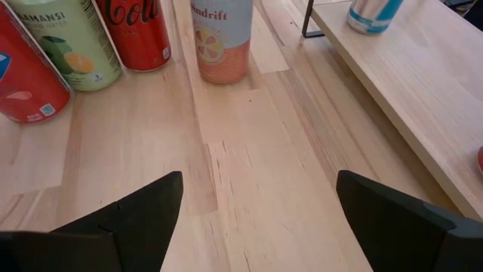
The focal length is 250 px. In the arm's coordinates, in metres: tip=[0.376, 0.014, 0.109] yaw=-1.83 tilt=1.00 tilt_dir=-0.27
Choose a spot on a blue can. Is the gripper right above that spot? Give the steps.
Blue can: at (371, 14)
Where the gripper would land: (248, 244)
Error right in the image: about 0.148 m
Error up in the image: about 0.243 m
Image right, in the arm's axes = (cos(yaw), sin(yaw)) = (cos(-1.83), sin(-1.83)) = (-0.256, -0.967)
Image up, in the arm's axes = (-sin(yaw), cos(yaw)) = (0.967, -0.256)
Move = error right * image right + error up * image up = 0.148 * (-0.256, -0.967) + 0.243 * (0.967, -0.256) = (0.197, -0.205) m
New position = tip + move = (0.376, 0.014) + (0.197, -0.205) = (0.573, -0.191) m
Length of the move = sqrt(0.197^2 + (-0.205)^2) = 0.284 m
Lined up (within 0.02 m)? 0.284 >= 0.02, so no
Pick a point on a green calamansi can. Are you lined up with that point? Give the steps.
Green calamansi can: at (63, 23)
Where the gripper would land: (248, 244)
Error right in the image: about -0.175 m
Error up in the image: about 0.168 m
Image right, in the arm's axes = (cos(yaw), sin(yaw)) = (cos(-1.83), sin(-1.83)) = (-0.256, -0.967)
Image up, in the arm's axes = (-sin(yaw), cos(yaw)) = (0.967, -0.256)
Move = error right * image right + error up * image up = -0.175 * (-0.256, -0.967) + 0.168 * (0.967, -0.256) = (0.207, 0.126) m
New position = tip + move = (0.376, 0.014) + (0.207, 0.126) = (0.583, 0.140) m
Length of the move = sqrt(0.207^2 + 0.126^2) = 0.242 m
Lined up (within 0.02 m)? 0.242 >= 0.02, so no
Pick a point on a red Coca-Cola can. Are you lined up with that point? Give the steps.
Red Coca-Cola can: at (133, 17)
Where the gripper would land: (248, 244)
Error right in the image: about -0.123 m
Error up in the image: about 0.201 m
Image right, in the arm's axes = (cos(yaw), sin(yaw)) = (cos(-1.83), sin(-1.83)) = (-0.256, -0.967)
Image up, in the arm's axes = (-sin(yaw), cos(yaw)) = (0.967, -0.256)
Move = error right * image right + error up * image up = -0.123 * (-0.256, -0.967) + 0.201 * (0.967, -0.256) = (0.226, 0.067) m
New position = tip + move = (0.376, 0.014) + (0.226, 0.067) = (0.602, 0.081) m
Length of the move = sqrt(0.226^2 + 0.067^2) = 0.236 m
Lined up (within 0.02 m)? 0.236 >= 0.02, so no
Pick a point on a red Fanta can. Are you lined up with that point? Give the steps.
Red Fanta can: at (34, 90)
Where the gripper would land: (248, 244)
Error right in the image: about -0.212 m
Error up in the image: about 0.128 m
Image right, in the arm's axes = (cos(yaw), sin(yaw)) = (cos(-1.83), sin(-1.83)) = (-0.256, -0.967)
Image up, in the arm's axes = (-sin(yaw), cos(yaw)) = (0.967, -0.256)
Move = error right * image right + error up * image up = -0.212 * (-0.256, -0.967) + 0.128 * (0.967, -0.256) = (0.178, 0.172) m
New position = tip + move = (0.376, 0.014) + (0.178, 0.172) = (0.554, 0.186) m
Length of the move = sqrt(0.178^2 + 0.172^2) = 0.248 m
Lined up (within 0.02 m)? 0.248 >= 0.02, so no
